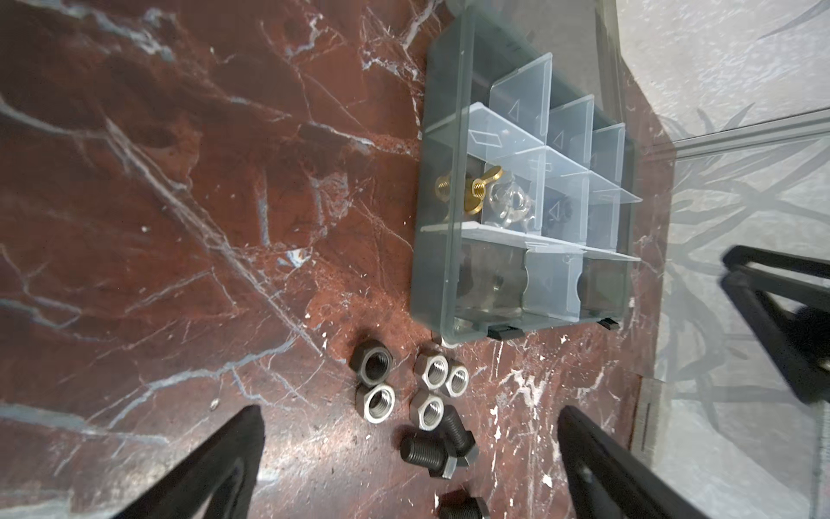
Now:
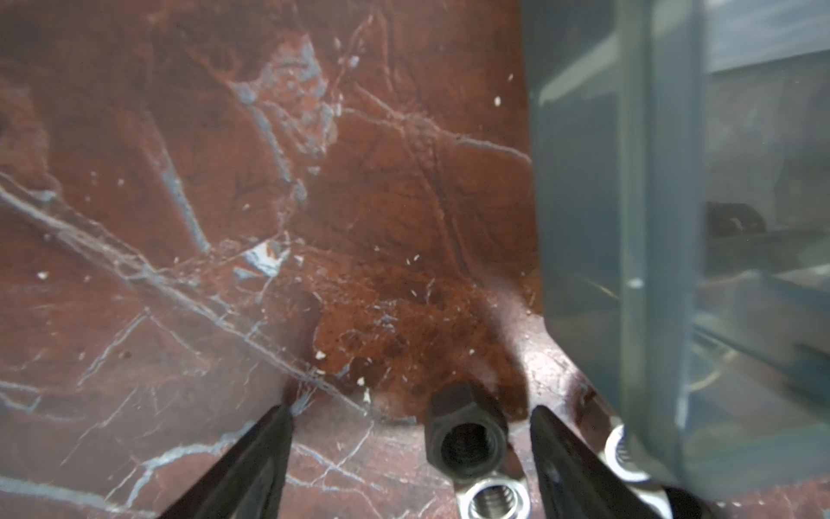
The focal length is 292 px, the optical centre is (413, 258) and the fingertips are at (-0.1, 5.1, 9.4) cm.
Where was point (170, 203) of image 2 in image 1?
[256, 215]
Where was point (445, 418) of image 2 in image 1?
[369, 350]
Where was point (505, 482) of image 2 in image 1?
[387, 388]
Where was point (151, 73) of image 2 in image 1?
[274, 157]
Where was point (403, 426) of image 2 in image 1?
[338, 364]
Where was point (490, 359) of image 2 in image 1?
[384, 330]
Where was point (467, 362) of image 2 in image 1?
[375, 331]
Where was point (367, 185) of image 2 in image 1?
[353, 237]
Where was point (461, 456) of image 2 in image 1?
[373, 370]
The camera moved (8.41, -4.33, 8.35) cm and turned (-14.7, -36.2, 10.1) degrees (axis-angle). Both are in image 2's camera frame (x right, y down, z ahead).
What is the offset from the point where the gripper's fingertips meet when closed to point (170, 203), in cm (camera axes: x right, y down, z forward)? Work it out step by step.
In image 1: (256, 215)
Lens distortion: small
Corrected for the turn = (256, 215) rotated by (14.7, 36.2, -10.1) degrees = (439, 153)
Disparity in x = 439 − 170 = 269 px
Pixels from centre = 439 − 413 = 26 px
Depth = (focal length × move right − pixels from centre × move ahead) / disparity = (292 × 8.41 − 26 × 8.35) / 269 = (2455.72 − 217.1) / 269 = 2238.62 / 269 = 8.3 cm
Right of the camera = (x − centre x) × depth / focal length = (170 − 413) × 8.3 / 292 = -6.9 cm
Down from the camera = (y − centre y) × depth / focal length = (203 − 258) × 8.3 / 292 = -1.6 cm
Offset = (right, down, depth) − fingertips = (-6.9, -1.6, 8.3) − (-0.1, 5.1, 9.4) = (-6.8, -6.7, -1.1) cm
Between the fingers? no
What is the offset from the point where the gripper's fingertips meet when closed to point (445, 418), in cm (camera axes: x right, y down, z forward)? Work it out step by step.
In image 1: (369, 350)
Lens distortion: small
Corrected for the turn = (369, 350) rotated by (14.7, 36.2, -10.1) degrees = (576, 266)
Disparity in y = 266 − 418 = -152 px
Pixels from centre = 266 − 258 = 8 px
Depth = (focal length × move down − pixels from centre × move ahead) / disparity = (292 × (-4.33) − 8 × 8.35) / (-152) = (-1264.36 − 66.8) / (-152) = -1331.16 / (-152) = 8.8 cm
Right of the camera ≈ 0.9 cm
Down from the camera ≈ 4.5 cm
Offset = (right, down, depth) − fingertips = (0.9, 4.5, 8.8) − (-0.1, 5.1, 9.4) = (1.0, -0.6, -0.6) cm
Between the fingers? yes
